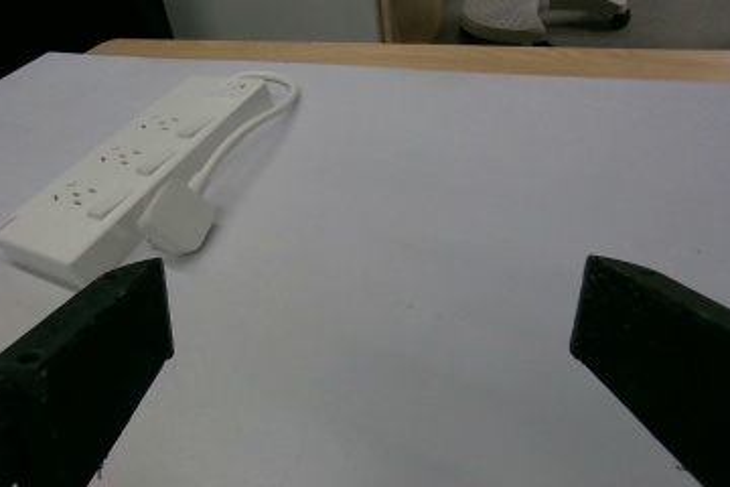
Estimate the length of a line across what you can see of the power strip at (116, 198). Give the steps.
True size ≈ 21.6 cm
Edge pixels: (27, 269), (262, 83)
Size in the image = √((262 - 27)² + (269 - 83)²) = 300 px
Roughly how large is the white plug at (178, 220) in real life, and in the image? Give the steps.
True size ≈ 3.5 cm
Edge pixels: (150, 202), (203, 237)
Size in the image = √((203 - 150)² + (237 - 202)²) = 64 px
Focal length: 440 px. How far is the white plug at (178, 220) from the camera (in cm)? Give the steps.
Distance = focal length · true size / size in the image = 440 · 3.5 / 64 = 24.1 cm
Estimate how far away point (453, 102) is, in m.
0.336
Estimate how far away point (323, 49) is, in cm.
50.1
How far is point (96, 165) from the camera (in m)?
0.316
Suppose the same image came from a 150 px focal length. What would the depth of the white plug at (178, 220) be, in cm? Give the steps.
Distance = focal length · true size / size in the image = 150 · 3.5 / 64 = 8.2 cm
